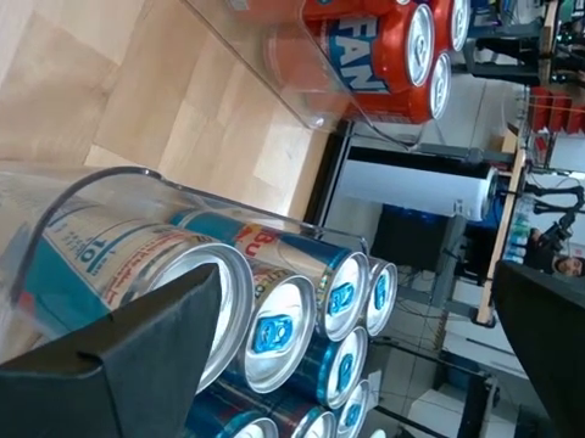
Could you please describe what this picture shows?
The picture shows a sideways view of beverage cans in transparent plastic containers on a light wooden surface, with a cluttered indoor workspace in the background.
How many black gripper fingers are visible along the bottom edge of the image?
Two black gripper fingers are visible.
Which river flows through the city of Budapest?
The Danube
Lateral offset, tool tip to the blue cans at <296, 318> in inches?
0.8in left
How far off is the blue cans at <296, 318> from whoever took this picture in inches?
7.2in
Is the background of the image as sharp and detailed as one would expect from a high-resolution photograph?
No, the background appears soft and lacks fine detail.
